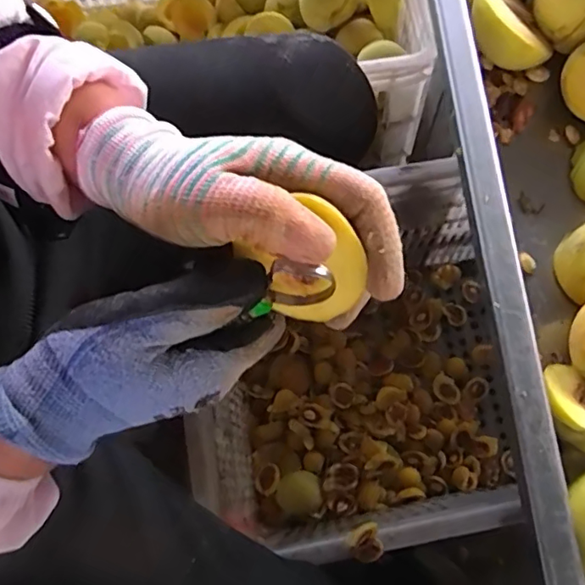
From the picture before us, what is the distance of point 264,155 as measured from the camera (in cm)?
23.5

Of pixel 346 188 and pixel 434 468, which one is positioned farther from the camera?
pixel 434 468

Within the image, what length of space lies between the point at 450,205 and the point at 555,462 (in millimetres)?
376

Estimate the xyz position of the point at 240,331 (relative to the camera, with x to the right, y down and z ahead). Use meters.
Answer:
(-0.024, 0.019, 0.250)

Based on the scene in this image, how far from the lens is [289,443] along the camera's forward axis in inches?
27.01

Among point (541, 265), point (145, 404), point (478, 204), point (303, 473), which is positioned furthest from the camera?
point (303, 473)

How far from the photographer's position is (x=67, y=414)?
0.239 meters

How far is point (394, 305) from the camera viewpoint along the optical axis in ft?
2.484

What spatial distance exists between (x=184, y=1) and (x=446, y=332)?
0.569 metres

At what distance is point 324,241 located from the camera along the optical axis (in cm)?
22.1

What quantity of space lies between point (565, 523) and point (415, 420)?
427mm

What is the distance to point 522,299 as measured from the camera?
1.006 feet

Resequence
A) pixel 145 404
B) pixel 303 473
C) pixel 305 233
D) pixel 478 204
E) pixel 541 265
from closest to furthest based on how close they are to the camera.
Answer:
1. pixel 305 233
2. pixel 145 404
3. pixel 478 204
4. pixel 541 265
5. pixel 303 473

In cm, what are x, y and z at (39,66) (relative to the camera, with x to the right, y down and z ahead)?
(-11.2, -10.0, 25.7)

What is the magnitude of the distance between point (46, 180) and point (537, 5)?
0.370 m

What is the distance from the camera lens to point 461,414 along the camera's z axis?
0.693 meters

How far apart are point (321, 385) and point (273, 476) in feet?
0.439

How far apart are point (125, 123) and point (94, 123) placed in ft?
0.045

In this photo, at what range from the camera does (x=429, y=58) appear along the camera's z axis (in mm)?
594

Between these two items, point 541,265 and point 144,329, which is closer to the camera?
point 144,329

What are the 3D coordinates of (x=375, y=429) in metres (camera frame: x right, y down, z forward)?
(0.109, 0.180, 0.678)

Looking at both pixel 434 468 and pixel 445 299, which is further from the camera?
pixel 445 299

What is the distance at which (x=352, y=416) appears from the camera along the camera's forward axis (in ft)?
2.249
